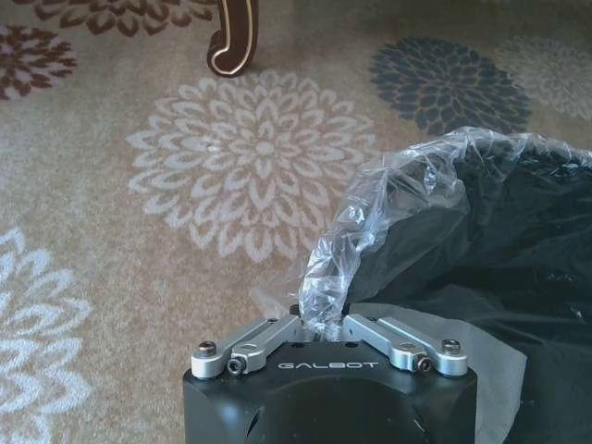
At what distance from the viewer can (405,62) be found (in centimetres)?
84.3

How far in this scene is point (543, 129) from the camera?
0.784 m

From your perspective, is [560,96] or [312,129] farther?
[560,96]

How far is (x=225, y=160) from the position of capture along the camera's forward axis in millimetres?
615

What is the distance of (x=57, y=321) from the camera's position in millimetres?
444

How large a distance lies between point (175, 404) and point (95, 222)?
0.913 feet

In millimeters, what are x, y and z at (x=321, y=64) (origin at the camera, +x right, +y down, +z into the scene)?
(52, -355, 794)

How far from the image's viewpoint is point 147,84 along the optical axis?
2.247 ft

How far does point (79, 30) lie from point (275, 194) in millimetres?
556

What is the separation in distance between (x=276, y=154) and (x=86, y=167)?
0.304 m

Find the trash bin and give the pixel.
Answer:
(518, 240)

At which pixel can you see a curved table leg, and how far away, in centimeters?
(231,41), 66.9 centimeters

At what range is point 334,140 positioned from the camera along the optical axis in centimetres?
67.6

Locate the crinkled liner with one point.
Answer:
(388, 194)

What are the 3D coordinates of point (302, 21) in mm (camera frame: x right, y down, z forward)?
(13, -493, 872)

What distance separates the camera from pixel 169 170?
588 millimetres

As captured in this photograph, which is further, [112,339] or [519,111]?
[519,111]

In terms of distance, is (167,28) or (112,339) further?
(167,28)

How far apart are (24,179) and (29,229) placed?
92 millimetres

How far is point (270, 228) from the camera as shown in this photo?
1.825 feet
